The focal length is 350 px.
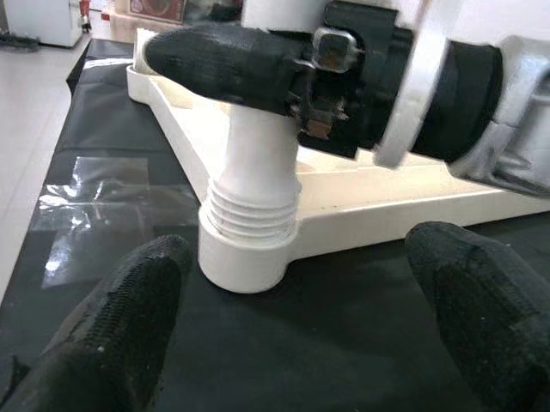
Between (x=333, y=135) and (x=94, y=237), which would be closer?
(x=333, y=135)

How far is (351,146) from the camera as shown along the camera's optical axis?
0.454ft

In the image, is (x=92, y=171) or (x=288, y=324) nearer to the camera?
(x=288, y=324)

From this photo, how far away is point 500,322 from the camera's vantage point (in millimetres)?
63

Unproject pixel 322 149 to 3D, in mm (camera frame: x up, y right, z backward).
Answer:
(24, 21, -148)

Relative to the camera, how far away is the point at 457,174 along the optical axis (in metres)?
0.142

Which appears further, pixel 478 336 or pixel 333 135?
pixel 333 135

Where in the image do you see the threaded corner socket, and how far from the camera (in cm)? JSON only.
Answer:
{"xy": [250, 222], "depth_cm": 19.0}

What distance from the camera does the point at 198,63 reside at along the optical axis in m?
0.138

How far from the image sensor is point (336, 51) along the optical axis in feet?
0.388

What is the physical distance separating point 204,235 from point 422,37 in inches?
5.92

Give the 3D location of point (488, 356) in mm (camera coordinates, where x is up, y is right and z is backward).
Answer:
(-29, 41, -65)

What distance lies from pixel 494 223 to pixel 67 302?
382 millimetres

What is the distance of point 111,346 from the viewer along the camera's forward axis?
0.061m

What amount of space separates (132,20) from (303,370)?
1167mm

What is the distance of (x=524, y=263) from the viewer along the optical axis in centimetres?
6.9

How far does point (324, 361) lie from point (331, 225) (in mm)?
86

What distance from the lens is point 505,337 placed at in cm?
6.2
